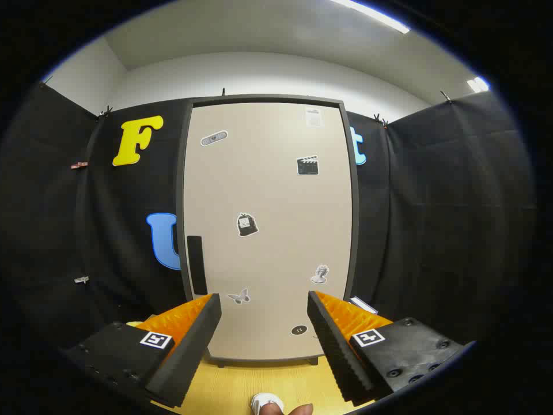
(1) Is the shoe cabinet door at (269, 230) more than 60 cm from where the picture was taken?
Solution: nope
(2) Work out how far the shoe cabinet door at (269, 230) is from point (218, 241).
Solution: Estimated: 10.5 cm.
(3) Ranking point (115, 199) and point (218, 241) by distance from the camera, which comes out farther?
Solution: Point (115, 199), it's more distant.
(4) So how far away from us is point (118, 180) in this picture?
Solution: Estimated at 67.1 cm.
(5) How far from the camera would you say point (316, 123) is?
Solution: Estimated at 38.2 cm.
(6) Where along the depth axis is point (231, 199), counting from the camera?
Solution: Somewhere near 36.3 cm.
